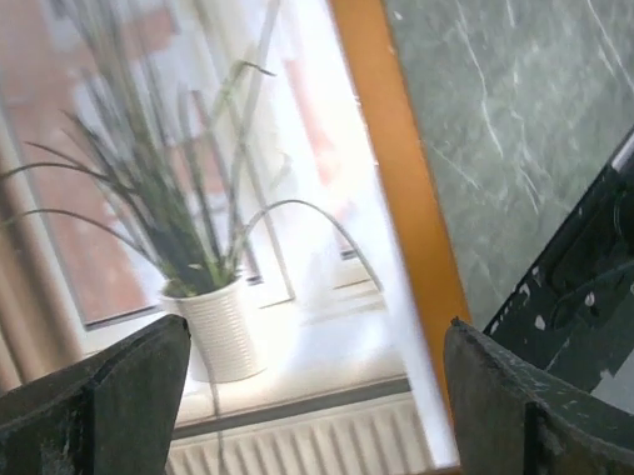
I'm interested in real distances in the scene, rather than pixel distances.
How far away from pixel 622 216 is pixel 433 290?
0.942 ft

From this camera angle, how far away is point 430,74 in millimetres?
415

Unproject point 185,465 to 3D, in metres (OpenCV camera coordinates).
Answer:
(-0.066, 0.114, 0.267)

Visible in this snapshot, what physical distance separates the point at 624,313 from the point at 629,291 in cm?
1.9

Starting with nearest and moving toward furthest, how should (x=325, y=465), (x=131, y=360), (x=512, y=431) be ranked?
(x=512, y=431) → (x=131, y=360) → (x=325, y=465)

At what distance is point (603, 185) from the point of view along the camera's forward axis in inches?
17.76

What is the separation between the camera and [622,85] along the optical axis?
1.510 ft

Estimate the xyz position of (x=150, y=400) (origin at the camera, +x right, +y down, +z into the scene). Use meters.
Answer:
(-0.037, 0.036, 0.118)

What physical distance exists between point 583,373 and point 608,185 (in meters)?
0.16

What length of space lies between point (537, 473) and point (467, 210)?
359mm

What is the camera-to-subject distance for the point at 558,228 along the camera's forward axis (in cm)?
44.4

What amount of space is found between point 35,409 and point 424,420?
19.0 cm

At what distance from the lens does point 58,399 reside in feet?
0.28

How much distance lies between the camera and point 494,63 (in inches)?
16.86

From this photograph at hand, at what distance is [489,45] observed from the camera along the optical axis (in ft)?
1.40

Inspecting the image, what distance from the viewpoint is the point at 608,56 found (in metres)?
0.46

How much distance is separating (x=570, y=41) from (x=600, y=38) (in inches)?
1.24

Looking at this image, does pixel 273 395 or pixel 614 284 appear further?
pixel 614 284

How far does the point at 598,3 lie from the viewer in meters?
0.45

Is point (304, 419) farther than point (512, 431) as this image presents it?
Yes

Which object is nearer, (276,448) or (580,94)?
(276,448)

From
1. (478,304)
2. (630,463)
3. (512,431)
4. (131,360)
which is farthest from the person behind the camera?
(478,304)

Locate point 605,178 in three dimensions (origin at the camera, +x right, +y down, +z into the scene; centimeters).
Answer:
(24.6, -5.1, 45.2)
